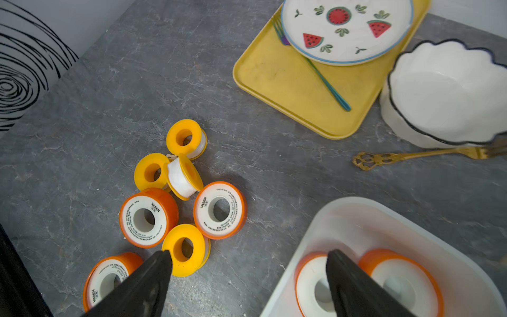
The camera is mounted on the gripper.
tool tip to the gold fork located at (x=411, y=156), distance please
Use a full sentence.
The gold fork located at (x=411, y=156) is located 10.5in from the end effector's fingertips.
Are the jaws nearer the scalloped bowl located at (x=444, y=95) or the yellow tray located at (x=288, y=82)? Use a full sentence.
If you compare the scalloped bowl located at (x=444, y=95) and the yellow tray located at (x=288, y=82), the one nearest the gripper jaws is the yellow tray.
